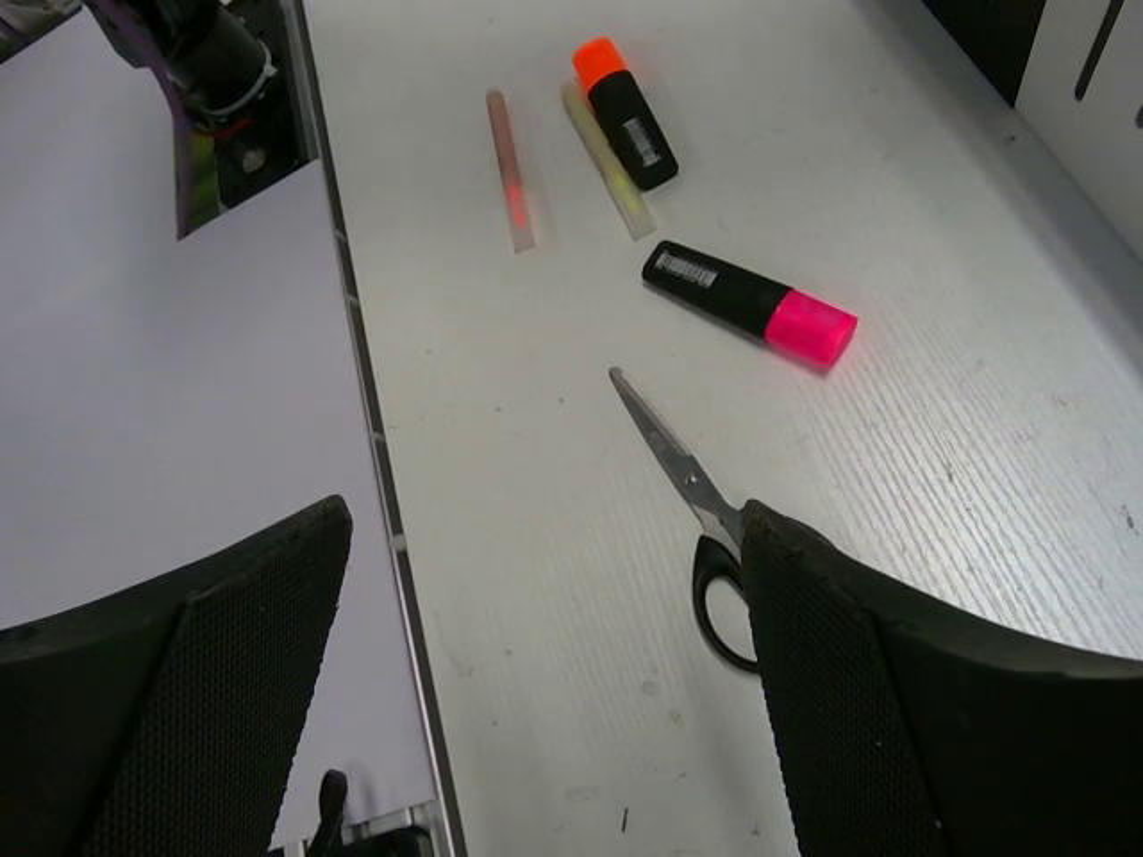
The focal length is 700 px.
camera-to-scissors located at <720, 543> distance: 30 cm.
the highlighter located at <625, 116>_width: 3 cm.
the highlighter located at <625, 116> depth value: 38 cm.
